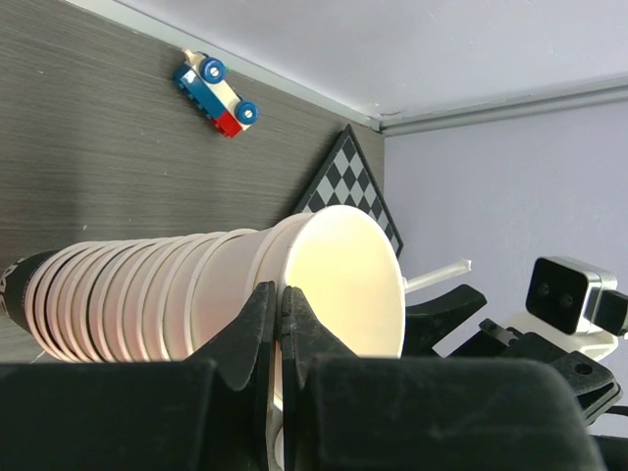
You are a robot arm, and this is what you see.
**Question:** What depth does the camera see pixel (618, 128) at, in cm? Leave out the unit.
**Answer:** 72.1

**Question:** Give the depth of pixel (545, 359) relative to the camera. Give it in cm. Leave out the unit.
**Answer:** 24.3

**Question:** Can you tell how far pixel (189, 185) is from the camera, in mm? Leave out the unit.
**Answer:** 498

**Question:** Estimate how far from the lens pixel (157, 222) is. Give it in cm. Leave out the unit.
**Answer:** 46.3

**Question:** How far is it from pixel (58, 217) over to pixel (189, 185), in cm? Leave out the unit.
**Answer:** 15.7

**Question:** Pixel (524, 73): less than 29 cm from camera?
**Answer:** no

